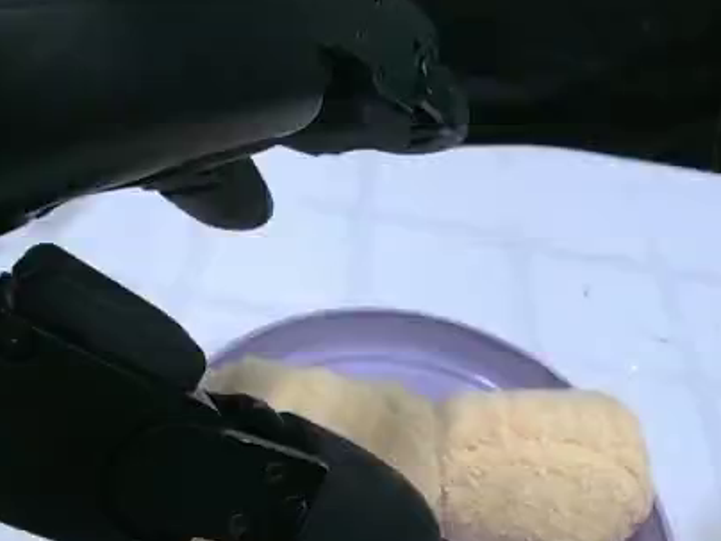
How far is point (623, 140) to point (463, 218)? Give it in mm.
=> Around 458 mm, point to point.
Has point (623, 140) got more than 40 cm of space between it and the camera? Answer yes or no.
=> yes
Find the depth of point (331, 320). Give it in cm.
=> Looks like 30 cm.
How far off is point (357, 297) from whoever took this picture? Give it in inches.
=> Somewhere near 14 in.
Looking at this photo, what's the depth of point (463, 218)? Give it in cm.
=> That's 43 cm.
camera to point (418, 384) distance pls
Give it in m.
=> 0.29 m or so.
